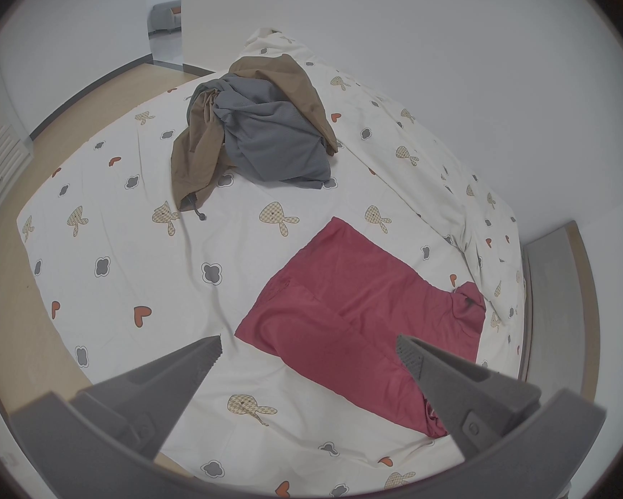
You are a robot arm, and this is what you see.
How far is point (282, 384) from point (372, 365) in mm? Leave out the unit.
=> 174
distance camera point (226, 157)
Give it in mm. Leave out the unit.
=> 354
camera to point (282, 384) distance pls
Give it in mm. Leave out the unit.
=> 273
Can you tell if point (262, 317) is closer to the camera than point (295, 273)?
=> yep
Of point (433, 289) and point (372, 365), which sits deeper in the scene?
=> point (433, 289)
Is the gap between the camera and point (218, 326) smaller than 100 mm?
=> nope
